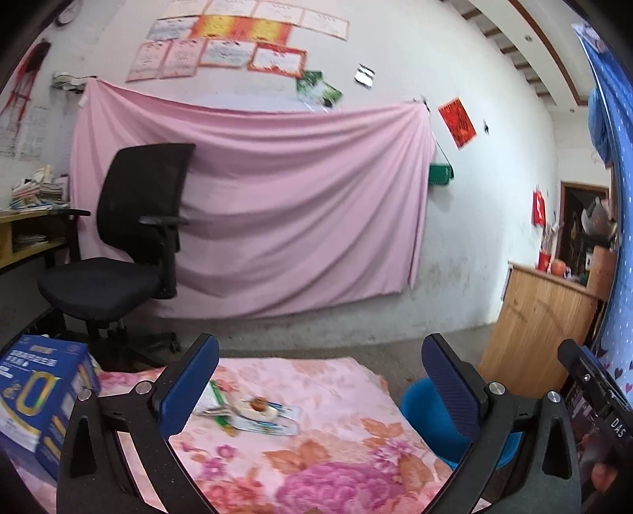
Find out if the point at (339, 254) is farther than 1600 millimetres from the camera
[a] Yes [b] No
b
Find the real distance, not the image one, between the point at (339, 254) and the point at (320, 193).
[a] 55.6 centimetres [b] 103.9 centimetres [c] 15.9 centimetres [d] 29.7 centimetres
d
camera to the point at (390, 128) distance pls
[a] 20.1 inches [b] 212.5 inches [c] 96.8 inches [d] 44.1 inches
d
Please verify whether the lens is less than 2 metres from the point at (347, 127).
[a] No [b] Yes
b
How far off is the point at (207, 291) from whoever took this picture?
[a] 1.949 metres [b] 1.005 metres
b
